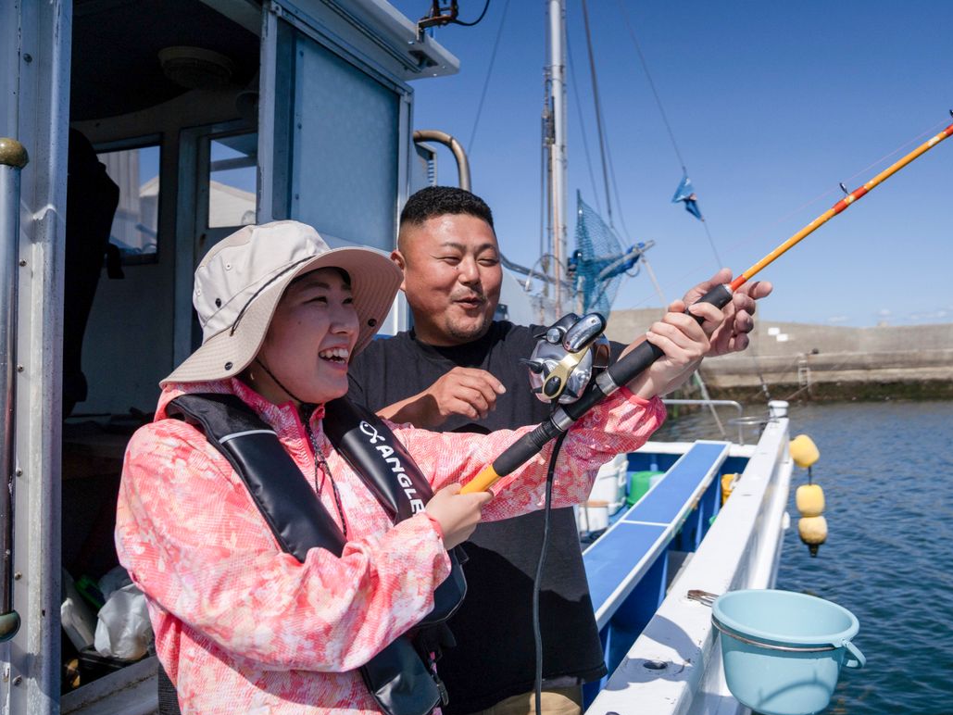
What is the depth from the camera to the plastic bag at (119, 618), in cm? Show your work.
Opposite edges: (129, 584), (128, 661)
Real size across the line of sight ≈ 32.9 cm
Size in pixels = √((129 - 128)² + (661 - 584)²) = 77 px
Focal length ≈ 680 px
Depth = focal length · real size / size in pixels = 680 · 32.9 / 77 = 290.5 cm
